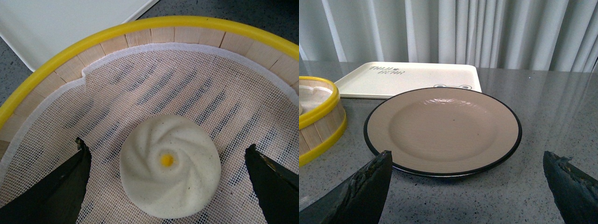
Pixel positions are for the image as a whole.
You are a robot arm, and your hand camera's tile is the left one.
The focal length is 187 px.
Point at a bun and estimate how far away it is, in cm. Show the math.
Pixel: (169, 165)
Opposite edges: (120, 166), (220, 166)
Span in the image = 220 - 120 = 100 px
Real span ≈ 5.2 cm
Distance = focal length × real span / span in the image = 187 × 5.2 / 100 = 9.7 cm
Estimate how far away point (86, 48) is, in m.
0.117
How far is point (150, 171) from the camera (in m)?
0.090
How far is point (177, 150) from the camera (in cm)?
9.1
